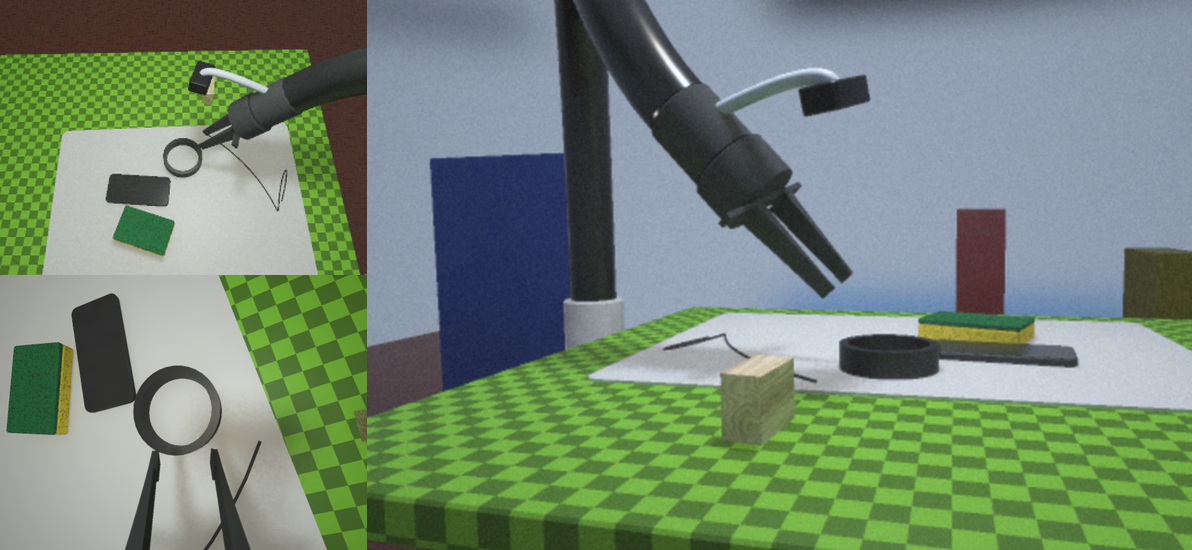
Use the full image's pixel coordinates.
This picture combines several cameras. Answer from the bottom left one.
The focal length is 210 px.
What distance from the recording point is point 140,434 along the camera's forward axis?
0.728ft

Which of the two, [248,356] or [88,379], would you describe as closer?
[248,356]

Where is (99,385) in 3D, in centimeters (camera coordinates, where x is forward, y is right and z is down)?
(25.8, -10.4, -3.3)

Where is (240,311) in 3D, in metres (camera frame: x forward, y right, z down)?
(0.233, 0.063, -0.112)

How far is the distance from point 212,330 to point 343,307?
130mm

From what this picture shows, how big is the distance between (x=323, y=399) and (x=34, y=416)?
12.78 inches

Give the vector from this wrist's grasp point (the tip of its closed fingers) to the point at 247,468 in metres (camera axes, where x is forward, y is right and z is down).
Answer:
(0.062, 0.064, 0.025)

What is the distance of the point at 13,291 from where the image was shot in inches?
12.53

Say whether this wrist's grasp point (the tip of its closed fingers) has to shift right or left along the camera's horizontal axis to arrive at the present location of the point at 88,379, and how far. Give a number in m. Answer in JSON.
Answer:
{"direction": "left", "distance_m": 0.120}

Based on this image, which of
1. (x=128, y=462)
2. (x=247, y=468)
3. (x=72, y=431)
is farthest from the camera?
(x=72, y=431)

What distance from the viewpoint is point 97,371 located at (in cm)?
26.0

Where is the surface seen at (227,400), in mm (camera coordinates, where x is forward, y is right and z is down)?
(226, 47, -13)

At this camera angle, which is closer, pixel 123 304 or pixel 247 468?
pixel 247 468

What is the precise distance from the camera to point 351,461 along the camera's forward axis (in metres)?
0.196

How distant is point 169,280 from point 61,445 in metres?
0.249

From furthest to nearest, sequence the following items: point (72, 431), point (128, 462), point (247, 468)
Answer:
point (72, 431) → point (128, 462) → point (247, 468)

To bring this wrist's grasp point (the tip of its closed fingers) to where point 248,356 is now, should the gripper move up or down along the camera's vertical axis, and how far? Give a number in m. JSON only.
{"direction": "up", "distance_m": 0.091}

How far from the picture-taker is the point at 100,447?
10.25 inches

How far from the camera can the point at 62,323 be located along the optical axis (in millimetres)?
290

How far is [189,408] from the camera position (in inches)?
9.28

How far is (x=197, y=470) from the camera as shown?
0.749 feet

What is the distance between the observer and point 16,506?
28.5 cm

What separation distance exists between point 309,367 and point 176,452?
15.9cm

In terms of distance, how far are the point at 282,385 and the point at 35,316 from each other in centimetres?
34.6

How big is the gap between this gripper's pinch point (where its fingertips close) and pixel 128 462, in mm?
120

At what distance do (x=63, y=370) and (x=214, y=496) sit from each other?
23.6 centimetres
